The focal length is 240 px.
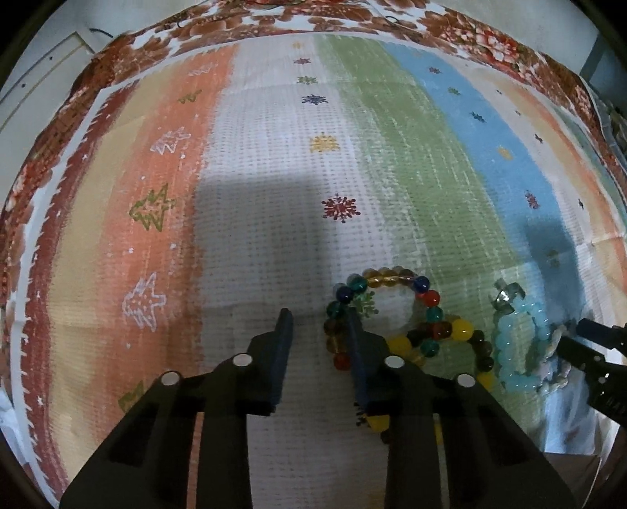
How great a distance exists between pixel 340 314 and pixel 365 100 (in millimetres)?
198

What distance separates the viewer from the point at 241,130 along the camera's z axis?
0.17 metres

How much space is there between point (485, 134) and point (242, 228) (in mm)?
261

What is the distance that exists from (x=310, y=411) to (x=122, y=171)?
0.24 meters

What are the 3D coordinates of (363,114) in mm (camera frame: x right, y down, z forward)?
(41, -127, 183)

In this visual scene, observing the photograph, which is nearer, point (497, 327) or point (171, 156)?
point (497, 327)

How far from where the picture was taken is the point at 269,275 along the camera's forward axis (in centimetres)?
13.0

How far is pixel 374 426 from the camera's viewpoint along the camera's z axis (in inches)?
3.78

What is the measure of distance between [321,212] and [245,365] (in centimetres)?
9.9

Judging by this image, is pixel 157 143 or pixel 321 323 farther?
pixel 157 143

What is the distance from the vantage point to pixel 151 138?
17.4 cm

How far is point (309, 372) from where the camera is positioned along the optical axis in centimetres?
11.1

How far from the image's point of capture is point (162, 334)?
0.376ft

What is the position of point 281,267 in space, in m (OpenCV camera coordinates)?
(-0.020, 0.005, 0.132)

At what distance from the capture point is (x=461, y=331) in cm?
11.4

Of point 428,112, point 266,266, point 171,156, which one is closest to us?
point 266,266

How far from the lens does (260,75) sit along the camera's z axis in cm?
21.0

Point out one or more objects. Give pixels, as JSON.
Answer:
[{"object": "light blue bead bracelet", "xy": [517, 348]}, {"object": "multicolour bead bracelet", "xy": [386, 303]}]
